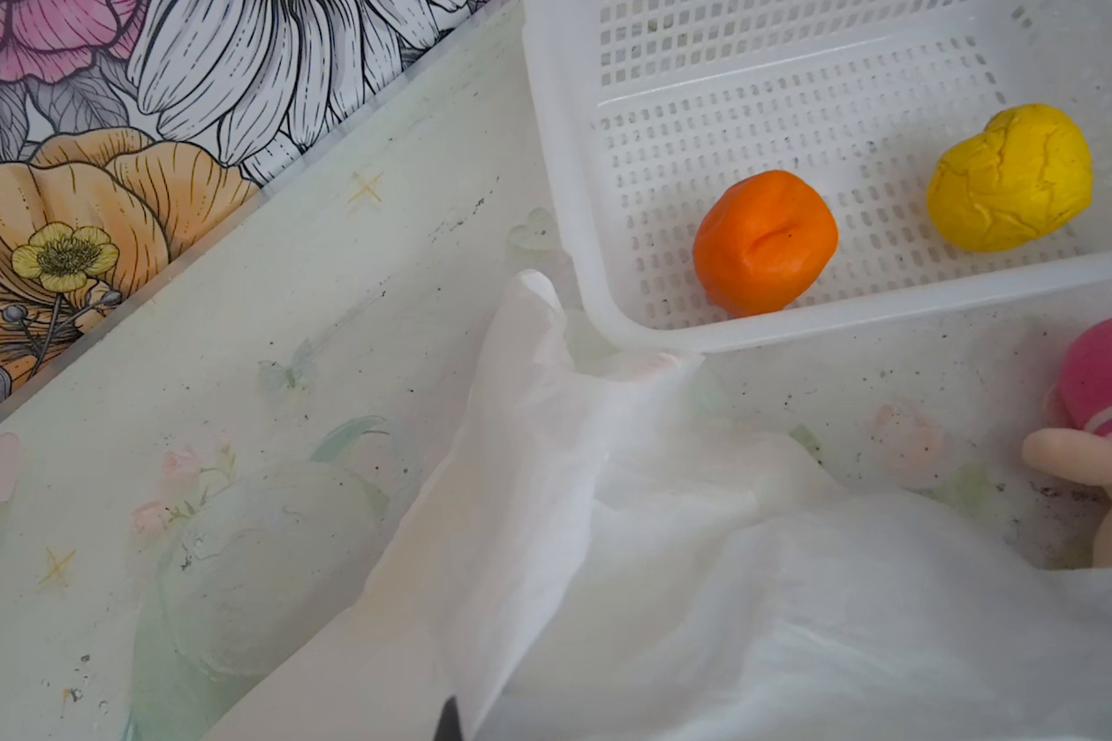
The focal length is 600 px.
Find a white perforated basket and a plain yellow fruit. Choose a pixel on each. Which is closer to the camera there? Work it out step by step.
White perforated basket: at (814, 27), depth ≈ 40.9 cm
Plain yellow fruit: at (1015, 182), depth ≈ 31.5 cm
Comparison: 31.5 < 40.9
Closer to the camera: plain yellow fruit
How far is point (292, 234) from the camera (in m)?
0.458
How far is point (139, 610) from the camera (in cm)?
38.6
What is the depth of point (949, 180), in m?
0.333
